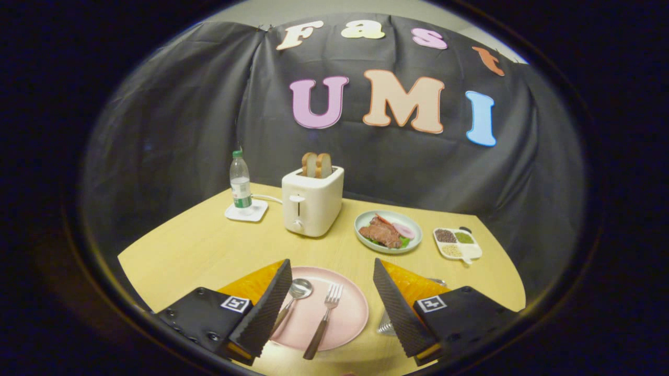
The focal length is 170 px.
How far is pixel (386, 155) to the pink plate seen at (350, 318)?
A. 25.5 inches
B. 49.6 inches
A
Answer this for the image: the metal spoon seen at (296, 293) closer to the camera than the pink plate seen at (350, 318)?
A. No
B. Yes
A
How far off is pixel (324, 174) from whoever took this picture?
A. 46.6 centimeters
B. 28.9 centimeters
A
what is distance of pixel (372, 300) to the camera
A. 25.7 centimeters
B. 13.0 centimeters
A
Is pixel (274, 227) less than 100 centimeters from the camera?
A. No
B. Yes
B
